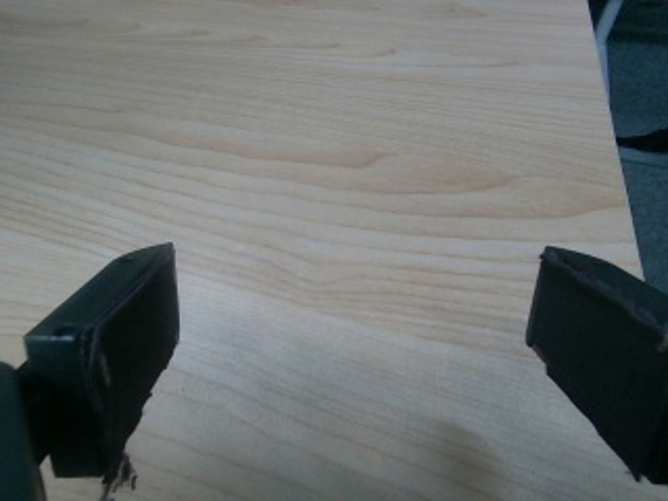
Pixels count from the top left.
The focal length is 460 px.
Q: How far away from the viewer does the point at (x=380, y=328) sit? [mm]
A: I'd say 137 mm.
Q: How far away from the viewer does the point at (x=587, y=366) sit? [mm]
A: I'd say 81 mm.
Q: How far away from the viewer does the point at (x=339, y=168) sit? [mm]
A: I'd say 188 mm.
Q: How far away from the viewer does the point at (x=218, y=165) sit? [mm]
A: I'd say 189 mm.
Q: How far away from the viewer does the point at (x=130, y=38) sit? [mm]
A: I'd say 275 mm.
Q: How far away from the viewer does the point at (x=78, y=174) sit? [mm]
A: I'd say 186 mm.
